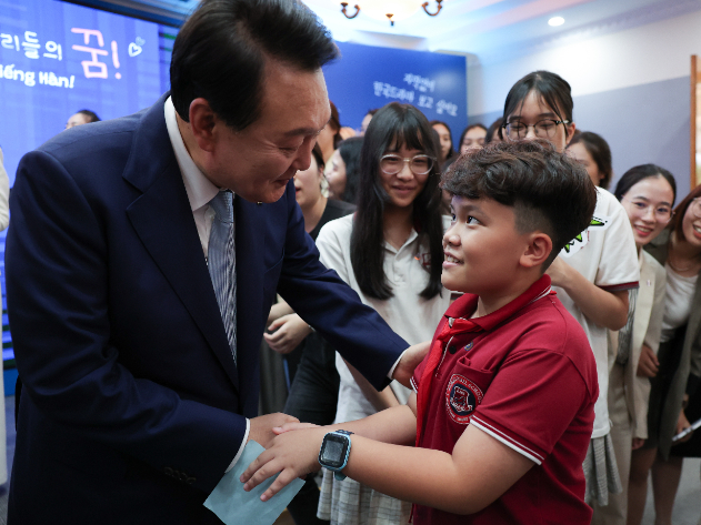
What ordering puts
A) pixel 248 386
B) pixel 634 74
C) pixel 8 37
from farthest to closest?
pixel 634 74, pixel 8 37, pixel 248 386

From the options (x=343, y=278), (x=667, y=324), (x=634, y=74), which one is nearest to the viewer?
(x=343, y=278)

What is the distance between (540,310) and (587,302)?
0.71m

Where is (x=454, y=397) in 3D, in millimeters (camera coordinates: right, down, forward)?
(189, 245, 1045)

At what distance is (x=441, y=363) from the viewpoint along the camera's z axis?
3.75ft

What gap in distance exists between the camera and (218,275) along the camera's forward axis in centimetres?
112

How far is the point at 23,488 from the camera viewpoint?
1080 millimetres

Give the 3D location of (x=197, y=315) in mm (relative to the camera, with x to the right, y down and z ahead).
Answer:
(-270, 94, 1024)

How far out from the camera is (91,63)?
17.0ft

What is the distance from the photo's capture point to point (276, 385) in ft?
9.08

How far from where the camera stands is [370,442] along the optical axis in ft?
3.36

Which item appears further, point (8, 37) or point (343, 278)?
point (8, 37)

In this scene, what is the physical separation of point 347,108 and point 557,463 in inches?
228

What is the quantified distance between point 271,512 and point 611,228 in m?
1.27

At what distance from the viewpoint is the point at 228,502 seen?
105cm

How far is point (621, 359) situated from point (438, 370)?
138cm

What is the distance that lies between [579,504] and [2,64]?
5.27 metres

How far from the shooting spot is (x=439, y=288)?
177cm

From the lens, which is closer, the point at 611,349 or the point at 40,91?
the point at 611,349

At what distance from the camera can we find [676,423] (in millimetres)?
2461

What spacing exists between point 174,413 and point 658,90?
6.48 m

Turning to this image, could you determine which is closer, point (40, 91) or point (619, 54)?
point (40, 91)

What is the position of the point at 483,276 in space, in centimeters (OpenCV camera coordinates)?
(25, 3, 106)
